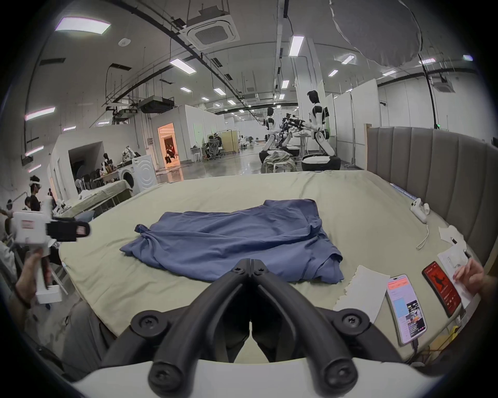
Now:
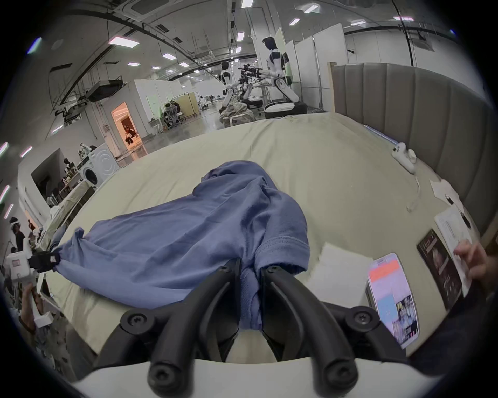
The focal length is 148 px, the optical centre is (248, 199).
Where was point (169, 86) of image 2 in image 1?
[214, 119]
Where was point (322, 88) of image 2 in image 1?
[355, 144]
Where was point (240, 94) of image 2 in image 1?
[279, 141]
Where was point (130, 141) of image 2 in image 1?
[168, 161]
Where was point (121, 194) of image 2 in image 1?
[173, 206]
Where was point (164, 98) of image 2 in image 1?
[208, 130]
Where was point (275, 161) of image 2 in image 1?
[320, 208]
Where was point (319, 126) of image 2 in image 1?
[354, 183]
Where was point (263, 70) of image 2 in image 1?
[305, 123]
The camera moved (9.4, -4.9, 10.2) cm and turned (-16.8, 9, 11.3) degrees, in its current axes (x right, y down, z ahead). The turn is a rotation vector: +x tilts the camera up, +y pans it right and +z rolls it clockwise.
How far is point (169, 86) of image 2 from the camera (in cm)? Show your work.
In image 1: (214, 119)
Lens distortion: too large to triangulate
Estimated depth ≈ 527.9 cm
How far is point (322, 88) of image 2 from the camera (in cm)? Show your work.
In image 1: (355, 144)
Lens distortion: too large to triangulate
Estimated depth ≈ 227.0 cm
